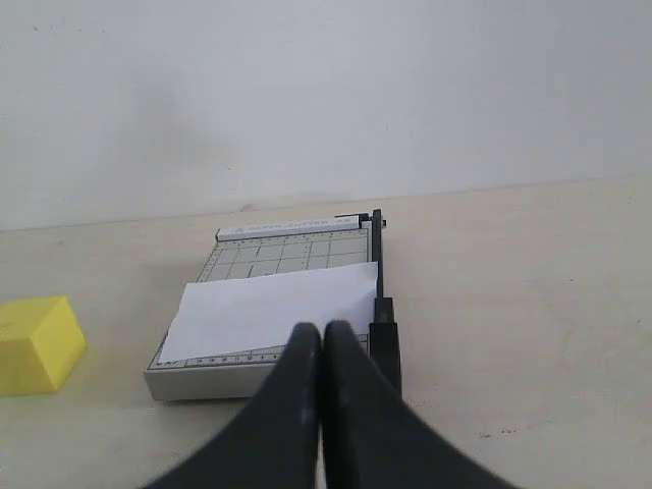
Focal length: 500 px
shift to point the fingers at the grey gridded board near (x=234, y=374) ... Left: 6.5cm; down: 17.0cm
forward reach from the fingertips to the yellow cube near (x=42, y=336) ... 27.3cm
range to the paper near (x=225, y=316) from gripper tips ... 33.4cm
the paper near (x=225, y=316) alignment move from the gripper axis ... Left: 8.3cm; down: 15.8cm
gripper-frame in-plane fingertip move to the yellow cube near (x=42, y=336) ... Left: 23.7cm; down: 17.0cm
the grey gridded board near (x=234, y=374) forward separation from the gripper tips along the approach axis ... 21.8cm
